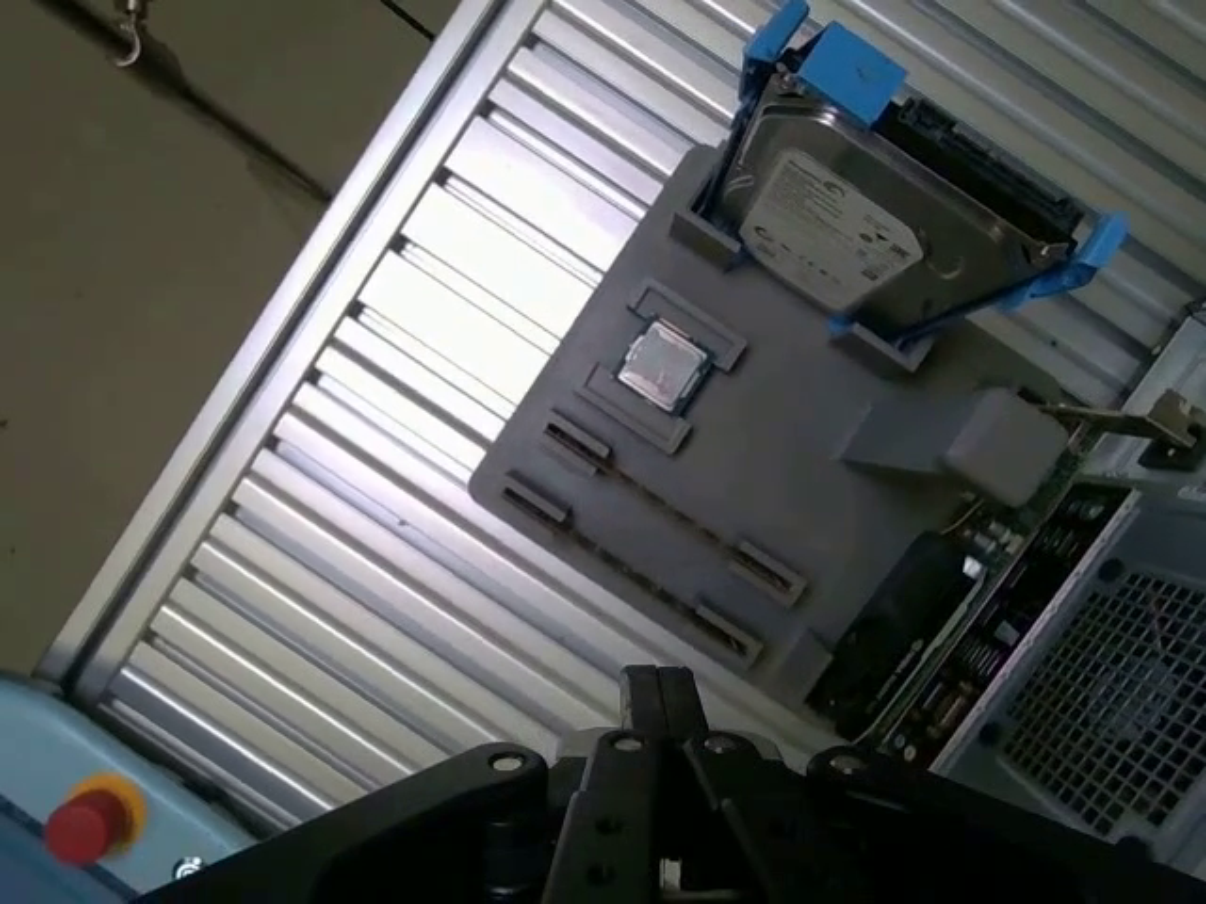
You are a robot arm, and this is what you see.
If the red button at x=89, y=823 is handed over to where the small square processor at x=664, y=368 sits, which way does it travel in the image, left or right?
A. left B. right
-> B
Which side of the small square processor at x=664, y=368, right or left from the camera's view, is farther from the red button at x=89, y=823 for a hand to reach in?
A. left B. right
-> B
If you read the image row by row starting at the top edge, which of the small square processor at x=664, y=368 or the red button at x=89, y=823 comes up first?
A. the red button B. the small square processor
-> B
